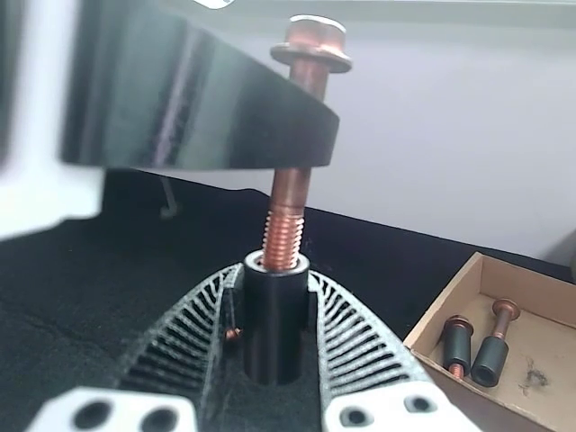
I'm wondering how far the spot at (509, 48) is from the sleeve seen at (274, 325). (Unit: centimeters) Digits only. 41.1
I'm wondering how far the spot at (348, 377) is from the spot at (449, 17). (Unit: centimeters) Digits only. 43.5
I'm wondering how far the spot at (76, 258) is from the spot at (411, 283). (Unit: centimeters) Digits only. 38.3
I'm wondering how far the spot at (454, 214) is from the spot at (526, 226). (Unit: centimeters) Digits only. 7.4
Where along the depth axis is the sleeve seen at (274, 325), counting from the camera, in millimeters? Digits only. 118
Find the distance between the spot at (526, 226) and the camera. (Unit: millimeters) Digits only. 446
